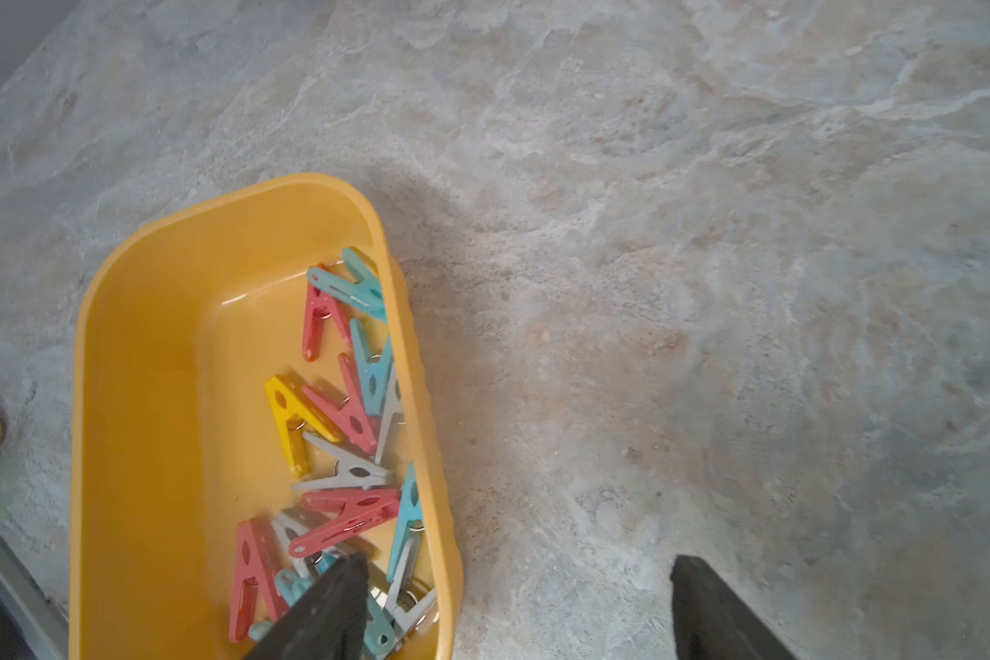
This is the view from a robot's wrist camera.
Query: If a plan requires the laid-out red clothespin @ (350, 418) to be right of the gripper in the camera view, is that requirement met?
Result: no
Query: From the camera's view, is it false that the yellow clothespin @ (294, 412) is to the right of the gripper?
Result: yes
